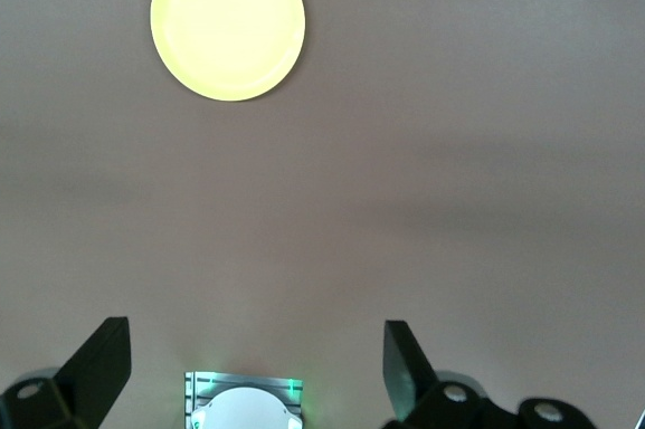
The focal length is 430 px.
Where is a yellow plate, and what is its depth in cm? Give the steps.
Location: (226, 5)
Edges: (151, 19), (304, 19)
Apparent size = 304 - 151 = 153 px
Actual size: about 18.4 cm
Depth = focal length * actual size / apparent size = 430 * 18.4 / 153 = 51.7 cm
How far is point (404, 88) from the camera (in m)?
0.551
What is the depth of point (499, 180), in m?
0.589
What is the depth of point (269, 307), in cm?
66.3
